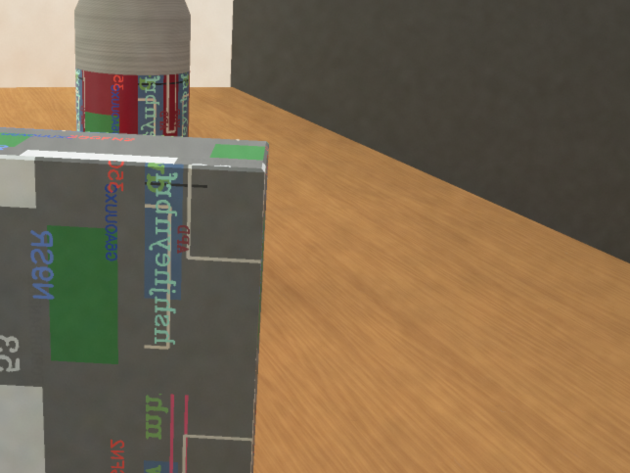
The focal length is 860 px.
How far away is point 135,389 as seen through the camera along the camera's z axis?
8.78 inches

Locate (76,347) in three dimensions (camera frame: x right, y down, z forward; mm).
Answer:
(-62, 29, 219)

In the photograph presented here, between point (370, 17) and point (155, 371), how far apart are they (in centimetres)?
94.6

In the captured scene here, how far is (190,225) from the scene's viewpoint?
21.0 centimetres

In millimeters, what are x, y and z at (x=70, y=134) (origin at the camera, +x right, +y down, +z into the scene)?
(-67, -28, 233)

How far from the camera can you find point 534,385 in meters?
0.493

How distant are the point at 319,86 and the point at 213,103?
237 millimetres

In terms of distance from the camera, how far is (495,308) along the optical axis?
0.603m

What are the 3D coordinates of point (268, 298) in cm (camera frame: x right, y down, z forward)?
(-3.2, 4.3, 59.4)

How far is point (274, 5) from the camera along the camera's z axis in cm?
140.5

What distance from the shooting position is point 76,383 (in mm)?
222

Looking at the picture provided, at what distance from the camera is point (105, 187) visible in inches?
8.14

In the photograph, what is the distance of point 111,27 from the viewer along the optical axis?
52.6 centimetres

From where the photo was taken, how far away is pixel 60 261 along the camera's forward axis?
0.212 meters
